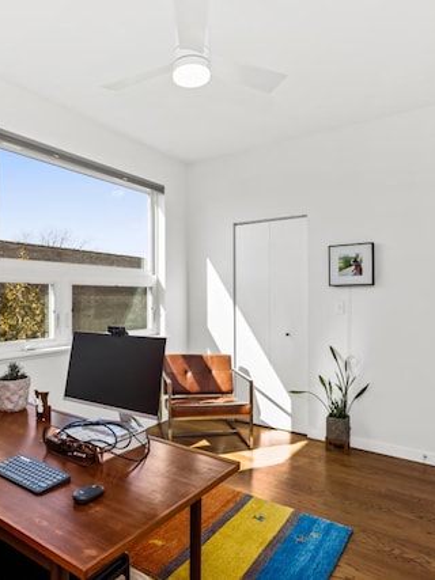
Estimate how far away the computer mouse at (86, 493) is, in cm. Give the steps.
Opposite edges: (72, 499), (104, 490)
Physical size ≈ 10.0 cm
Size in pixels = √((104 − 72)² + (499 − 490)²) = 33 px
Focal length ≈ 420 px
Distance from the camera = focal length × physical size / size in pixels = 420 × 10.0 / 33 = 127.3 cm
